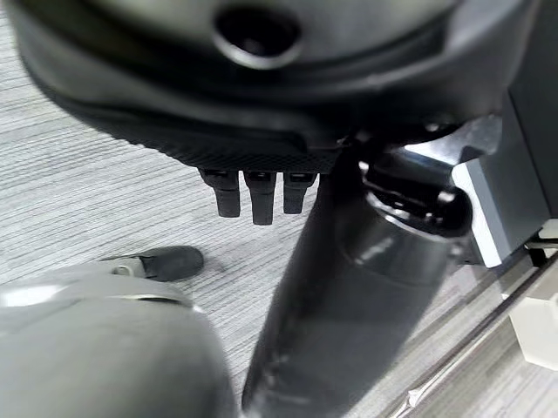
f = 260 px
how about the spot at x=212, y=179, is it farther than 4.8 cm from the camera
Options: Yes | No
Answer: Yes
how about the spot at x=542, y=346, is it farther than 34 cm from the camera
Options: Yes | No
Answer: Yes
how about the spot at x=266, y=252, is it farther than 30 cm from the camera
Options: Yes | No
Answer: Yes
